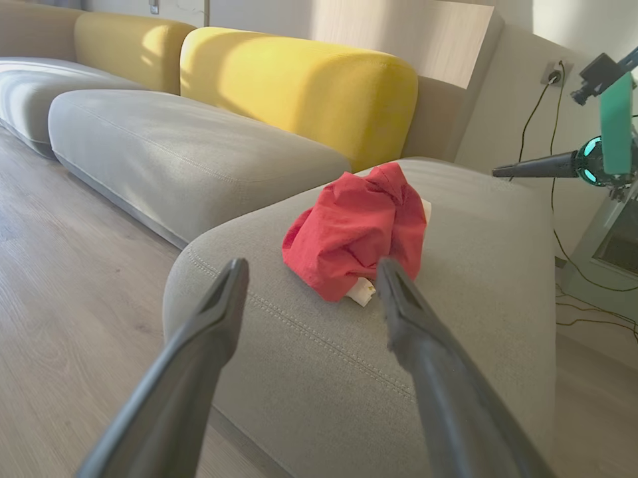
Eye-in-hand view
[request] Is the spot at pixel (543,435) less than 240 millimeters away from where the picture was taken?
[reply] No.
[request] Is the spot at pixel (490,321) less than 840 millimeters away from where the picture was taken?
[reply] Yes.
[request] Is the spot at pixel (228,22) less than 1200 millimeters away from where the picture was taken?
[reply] No.
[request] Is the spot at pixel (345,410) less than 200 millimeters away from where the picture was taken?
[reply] No.
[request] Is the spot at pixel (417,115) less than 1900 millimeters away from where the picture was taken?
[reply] Yes.
